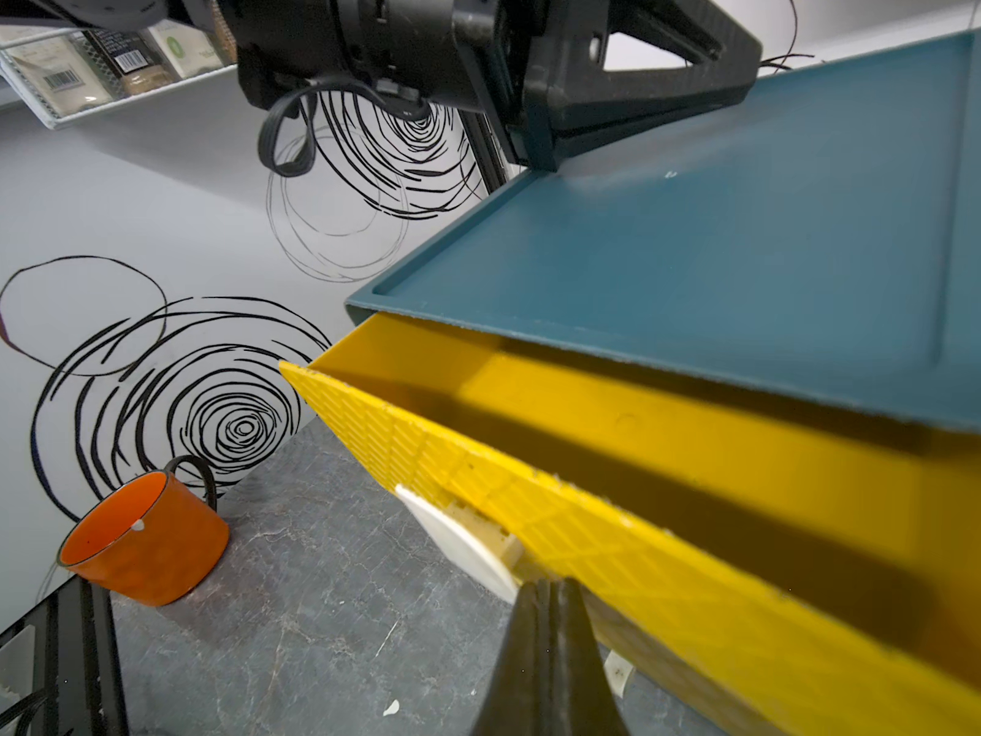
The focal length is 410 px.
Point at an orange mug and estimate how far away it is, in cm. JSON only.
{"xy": [148, 543], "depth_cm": 35.2}
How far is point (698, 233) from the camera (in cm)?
11.6
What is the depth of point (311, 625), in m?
0.323
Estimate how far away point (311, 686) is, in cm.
28.8
